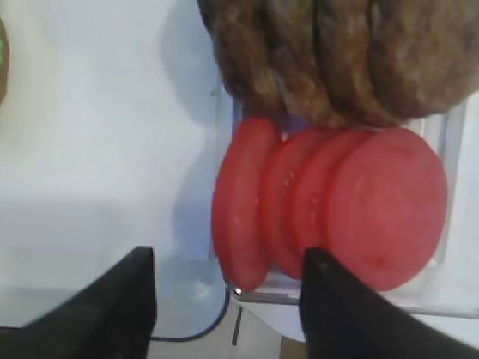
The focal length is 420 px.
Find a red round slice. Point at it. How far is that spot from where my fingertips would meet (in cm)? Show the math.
Where the fingertips would meet: at (229, 309), depth ≈ 11.9 cm
Red round slice: at (285, 163), depth ≈ 19.8 cm
Forward = object depth - fingertip depth = 19.8 - 11.9 = 7.9 cm
Right of the fingertips ≈ 2.7 cm
Down from the fingertips ≈ -4.7 cm
Distance = √(forward² + right² + down²) = √(7.9² + 2.7² + (-4.7)²) = 9.6 cm
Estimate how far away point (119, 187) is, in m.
0.243
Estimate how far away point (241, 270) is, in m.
0.185
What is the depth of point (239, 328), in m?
0.257
